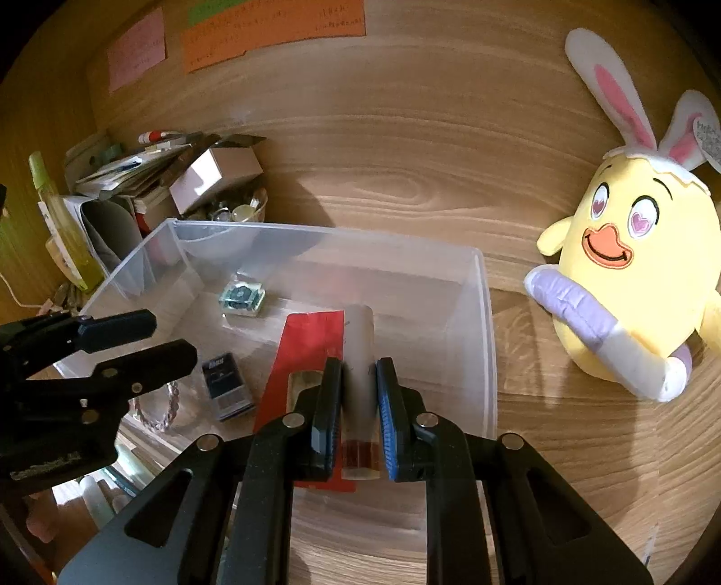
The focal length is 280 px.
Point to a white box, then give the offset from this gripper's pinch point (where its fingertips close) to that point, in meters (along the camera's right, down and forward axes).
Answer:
[216, 173], offset (-0.123, -0.148, 0.077)

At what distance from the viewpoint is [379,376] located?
0.11m

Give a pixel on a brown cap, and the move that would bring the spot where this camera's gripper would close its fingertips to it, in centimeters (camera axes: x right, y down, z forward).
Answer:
(359,378), offset (0.1, -0.4, -1.6)

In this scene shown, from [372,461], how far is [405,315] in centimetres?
13.2

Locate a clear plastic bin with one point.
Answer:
(484, 315)

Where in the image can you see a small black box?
(225, 383)

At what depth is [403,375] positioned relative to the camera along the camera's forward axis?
185mm

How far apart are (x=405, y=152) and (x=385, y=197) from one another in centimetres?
5.1

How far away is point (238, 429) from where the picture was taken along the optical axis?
0.16 m

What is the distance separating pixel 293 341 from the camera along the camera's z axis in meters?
0.20

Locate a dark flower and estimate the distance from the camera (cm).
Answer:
(242, 295), 21.9 cm

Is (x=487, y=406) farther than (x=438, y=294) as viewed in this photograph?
No

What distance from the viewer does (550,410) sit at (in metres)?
0.15

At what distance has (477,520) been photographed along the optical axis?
1.59 inches

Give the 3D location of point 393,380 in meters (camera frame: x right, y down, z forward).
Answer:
(0.014, 0.030, 0.102)

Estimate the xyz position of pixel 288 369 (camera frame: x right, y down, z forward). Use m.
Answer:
(-0.043, 0.045, 0.175)

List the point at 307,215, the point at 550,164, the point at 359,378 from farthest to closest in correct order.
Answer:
1. the point at 307,215
2. the point at 550,164
3. the point at 359,378

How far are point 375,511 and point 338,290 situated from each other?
6.11 inches

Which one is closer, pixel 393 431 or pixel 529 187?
pixel 393 431

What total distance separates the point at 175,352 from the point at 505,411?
20.0 cm

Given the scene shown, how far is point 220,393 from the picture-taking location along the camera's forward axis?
0.16m

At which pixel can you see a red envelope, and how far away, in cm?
(306,341), 19.5 cm

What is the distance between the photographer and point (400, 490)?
5.12 inches
